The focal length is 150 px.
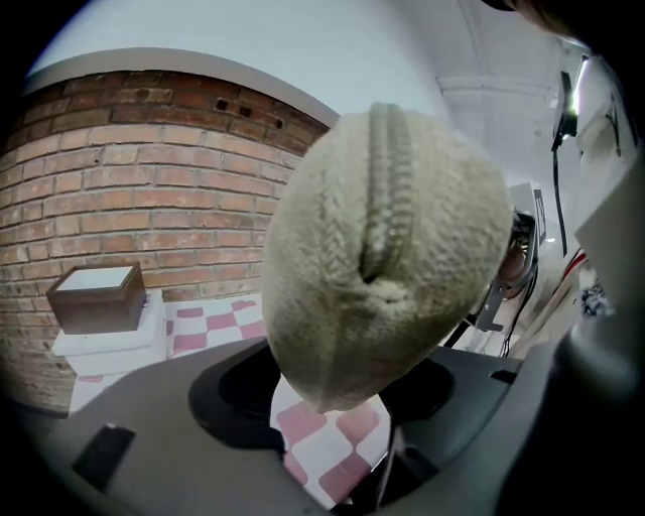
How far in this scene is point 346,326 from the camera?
0.185ft

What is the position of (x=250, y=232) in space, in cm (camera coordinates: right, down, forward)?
(-24.0, -9.8, 48.3)

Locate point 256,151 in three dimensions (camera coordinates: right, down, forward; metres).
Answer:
(-0.203, -0.343, 0.395)

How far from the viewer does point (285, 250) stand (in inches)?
2.37

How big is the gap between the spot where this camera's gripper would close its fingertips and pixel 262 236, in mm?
482

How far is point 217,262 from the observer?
0.440 m

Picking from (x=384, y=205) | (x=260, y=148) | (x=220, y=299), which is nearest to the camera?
(x=384, y=205)

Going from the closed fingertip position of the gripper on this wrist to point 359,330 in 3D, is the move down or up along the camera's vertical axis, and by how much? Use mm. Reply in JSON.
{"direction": "up", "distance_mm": 27}

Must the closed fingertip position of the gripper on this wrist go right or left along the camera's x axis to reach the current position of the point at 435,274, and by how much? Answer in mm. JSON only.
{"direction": "right", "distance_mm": 30}

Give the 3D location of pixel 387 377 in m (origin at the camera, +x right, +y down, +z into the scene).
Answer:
(0.034, 0.060, 0.064)

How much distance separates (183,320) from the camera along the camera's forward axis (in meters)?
0.335

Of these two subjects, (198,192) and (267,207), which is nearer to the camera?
(198,192)

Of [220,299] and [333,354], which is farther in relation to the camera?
[220,299]

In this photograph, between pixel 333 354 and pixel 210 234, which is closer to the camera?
pixel 333 354

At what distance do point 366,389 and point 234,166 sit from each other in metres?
0.548

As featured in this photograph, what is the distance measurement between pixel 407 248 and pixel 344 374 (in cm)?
6.6

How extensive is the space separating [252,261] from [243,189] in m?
0.246

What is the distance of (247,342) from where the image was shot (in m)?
0.087

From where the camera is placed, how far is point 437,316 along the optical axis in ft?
0.153

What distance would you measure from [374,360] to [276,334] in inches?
1.92

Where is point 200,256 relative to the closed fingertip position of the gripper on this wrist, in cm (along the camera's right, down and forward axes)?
(-38.3, -6.8, 28.8)

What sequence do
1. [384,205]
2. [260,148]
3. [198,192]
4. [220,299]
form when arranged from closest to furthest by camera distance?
1. [384,205]
2. [198,192]
3. [260,148]
4. [220,299]

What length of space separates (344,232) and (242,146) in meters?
0.520

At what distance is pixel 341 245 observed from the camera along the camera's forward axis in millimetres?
51

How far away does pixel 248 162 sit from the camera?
0.396 m

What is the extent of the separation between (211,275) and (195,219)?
7.39 inches

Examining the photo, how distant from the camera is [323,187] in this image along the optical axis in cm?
5.0
